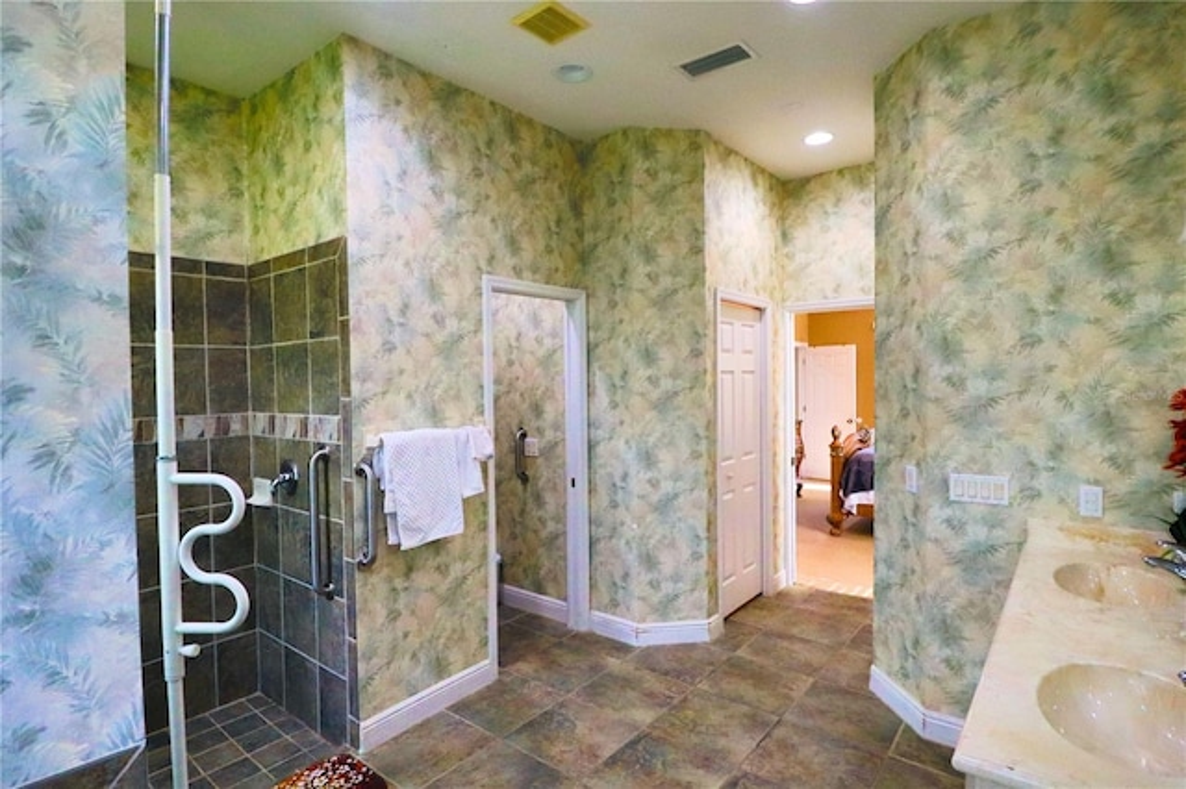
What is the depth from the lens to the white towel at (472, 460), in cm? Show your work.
Edges: (473, 425), (477, 494)
Actual size across the view ≈ 35.2 cm
Apparent size = √((477 − 473)² + (494 − 425)²) = 69 px
Focal length ≈ 590 px
Depth = focal length × actual size / apparent size = 590 × 35.2 / 69 = 301.0 cm
